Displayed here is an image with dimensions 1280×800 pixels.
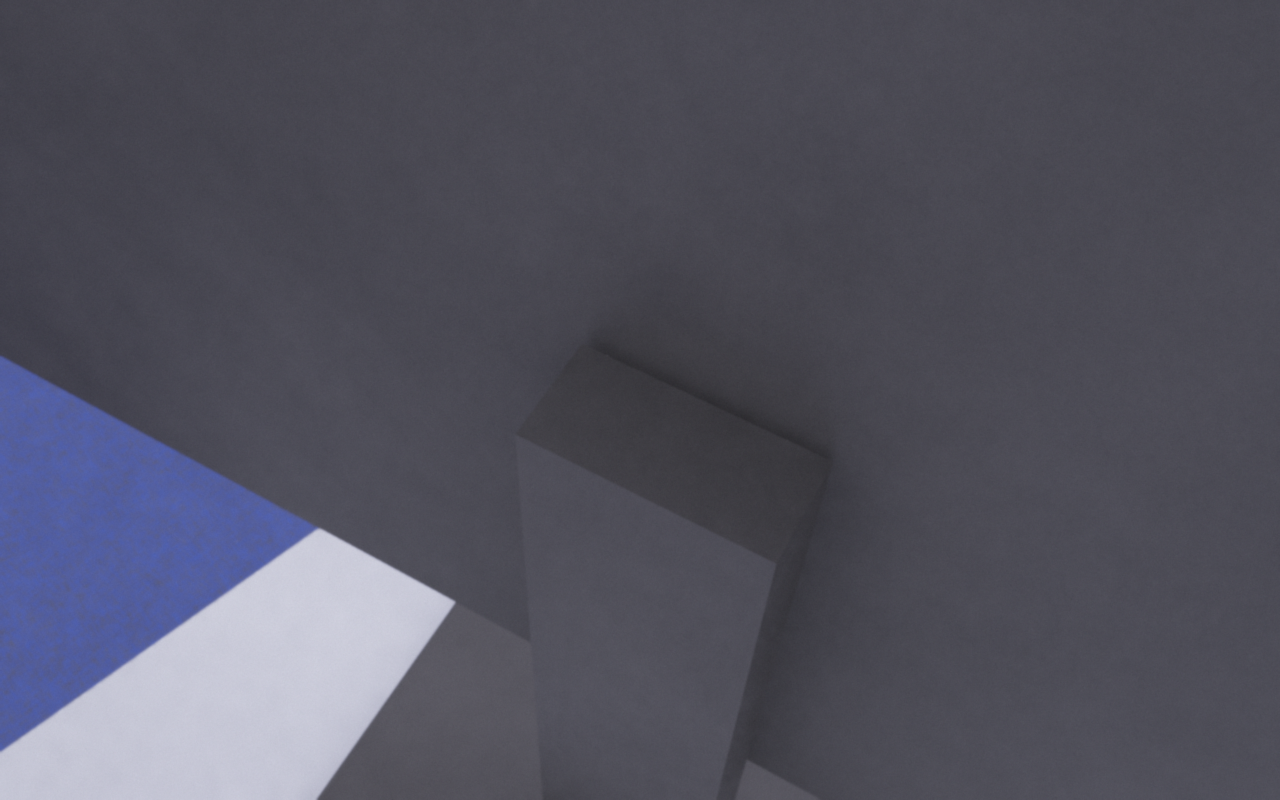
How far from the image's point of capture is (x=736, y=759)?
35.0 centimetres

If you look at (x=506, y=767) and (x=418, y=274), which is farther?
(x=506, y=767)

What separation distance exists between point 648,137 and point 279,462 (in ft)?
0.742

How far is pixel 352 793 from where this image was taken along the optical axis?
0.483 m

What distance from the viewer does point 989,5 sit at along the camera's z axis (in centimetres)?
16.5

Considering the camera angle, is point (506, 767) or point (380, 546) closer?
point (380, 546)

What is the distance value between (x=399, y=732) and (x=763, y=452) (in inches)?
11.53

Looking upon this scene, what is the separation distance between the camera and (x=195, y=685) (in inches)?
20.28

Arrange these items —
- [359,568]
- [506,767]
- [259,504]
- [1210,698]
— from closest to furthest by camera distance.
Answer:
[1210,698]
[506,767]
[359,568]
[259,504]

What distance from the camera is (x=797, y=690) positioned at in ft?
1.105

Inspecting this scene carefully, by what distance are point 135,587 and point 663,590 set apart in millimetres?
1248

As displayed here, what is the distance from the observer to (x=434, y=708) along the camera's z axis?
19.80 inches

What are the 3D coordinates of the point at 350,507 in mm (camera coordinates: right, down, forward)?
(-87, 32, 399)

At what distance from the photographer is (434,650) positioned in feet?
1.693

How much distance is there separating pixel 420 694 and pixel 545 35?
0.349 meters

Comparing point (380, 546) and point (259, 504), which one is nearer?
point (380, 546)

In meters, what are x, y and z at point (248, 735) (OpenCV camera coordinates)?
(-0.148, 0.127, 0.505)

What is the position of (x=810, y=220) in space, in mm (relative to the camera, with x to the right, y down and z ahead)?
(27, -28, 209)

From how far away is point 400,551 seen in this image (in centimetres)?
40.5

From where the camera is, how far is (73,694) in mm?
1321

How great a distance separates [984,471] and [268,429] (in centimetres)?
22.7

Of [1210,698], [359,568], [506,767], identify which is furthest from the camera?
[359,568]

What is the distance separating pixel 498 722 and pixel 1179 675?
303 mm
